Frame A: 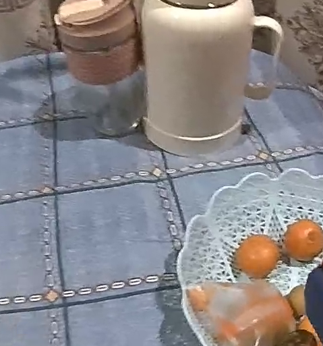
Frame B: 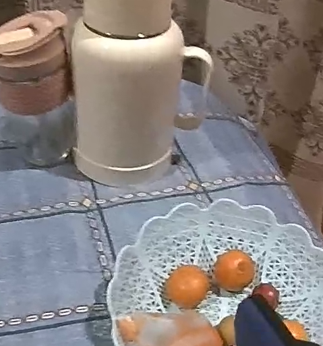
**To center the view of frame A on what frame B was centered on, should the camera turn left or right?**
Right.

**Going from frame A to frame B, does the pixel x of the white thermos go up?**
No.

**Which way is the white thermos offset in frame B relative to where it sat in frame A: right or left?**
Left.

